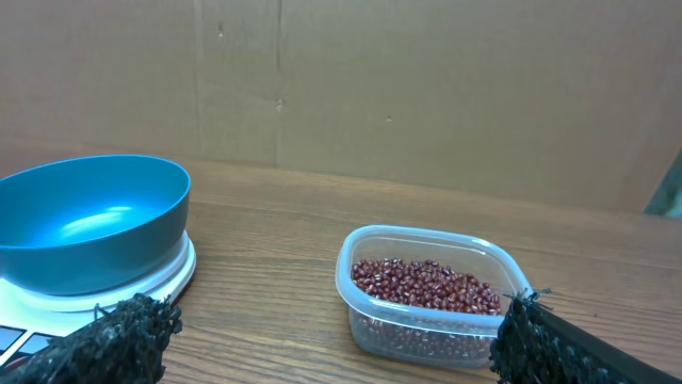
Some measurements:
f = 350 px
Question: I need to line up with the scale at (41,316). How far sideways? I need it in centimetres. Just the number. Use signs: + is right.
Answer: -23.6

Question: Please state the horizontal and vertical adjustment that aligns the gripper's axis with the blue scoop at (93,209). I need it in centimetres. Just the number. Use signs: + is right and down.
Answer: (-26.1, 9.8)

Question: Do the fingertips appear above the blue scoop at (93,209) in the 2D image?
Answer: no

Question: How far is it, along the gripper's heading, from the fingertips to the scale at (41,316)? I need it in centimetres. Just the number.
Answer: 13.2

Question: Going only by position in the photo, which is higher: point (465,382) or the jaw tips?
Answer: the jaw tips

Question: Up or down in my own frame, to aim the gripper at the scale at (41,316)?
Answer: down

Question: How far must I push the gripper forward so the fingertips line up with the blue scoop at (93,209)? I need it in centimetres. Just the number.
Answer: 24.9

